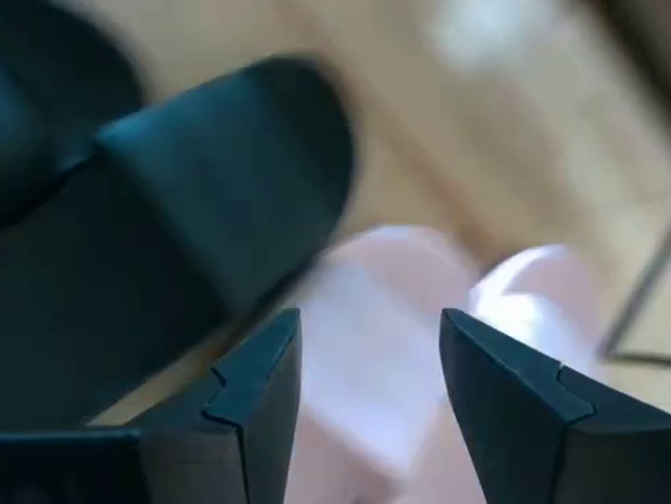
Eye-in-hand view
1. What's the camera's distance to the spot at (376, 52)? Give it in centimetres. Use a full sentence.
The camera sees the spot at (376, 52) at a depth of 28.1 centimetres.
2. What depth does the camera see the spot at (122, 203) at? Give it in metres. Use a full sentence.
The depth of the spot at (122, 203) is 0.183 metres.
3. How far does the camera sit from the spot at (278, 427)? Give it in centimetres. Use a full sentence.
The depth of the spot at (278, 427) is 7.9 centimetres.
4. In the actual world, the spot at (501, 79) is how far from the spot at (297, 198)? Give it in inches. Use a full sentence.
In the real scene, the spot at (501, 79) and the spot at (297, 198) are separated by 7.6 inches, point to point.
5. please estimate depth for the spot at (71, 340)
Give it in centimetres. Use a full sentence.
From where the picture was taken, the spot at (71, 340) is about 17.5 centimetres away.
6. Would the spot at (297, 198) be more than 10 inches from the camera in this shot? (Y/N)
N
